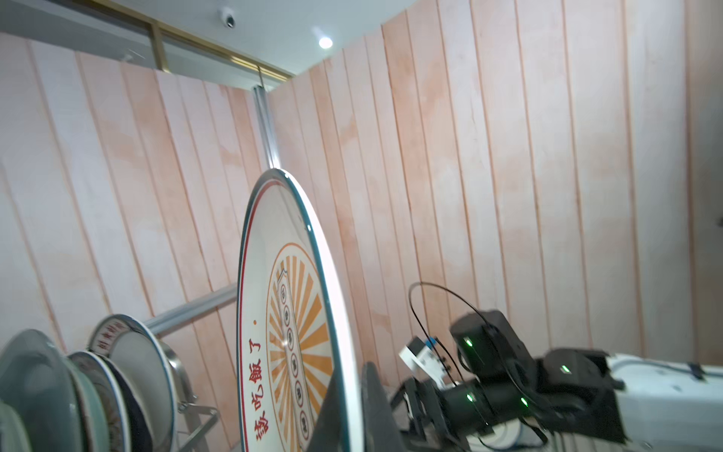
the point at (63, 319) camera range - 47.8 cm
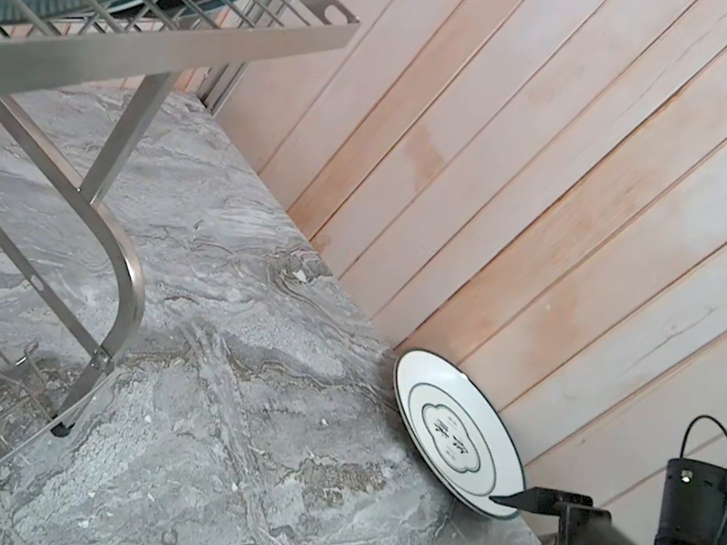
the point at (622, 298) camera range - 76.2 cm
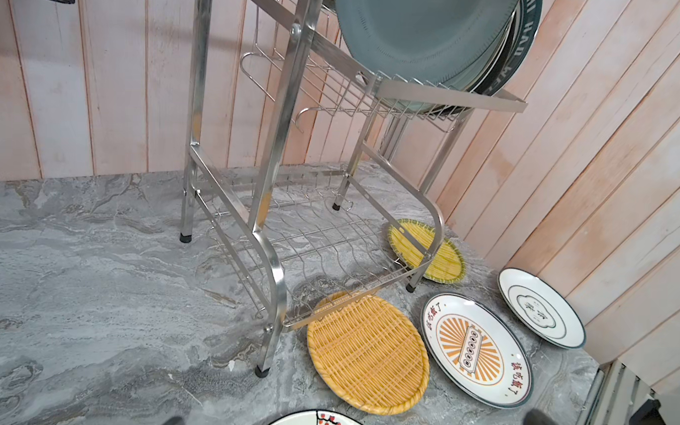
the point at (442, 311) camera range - 56.3 cm
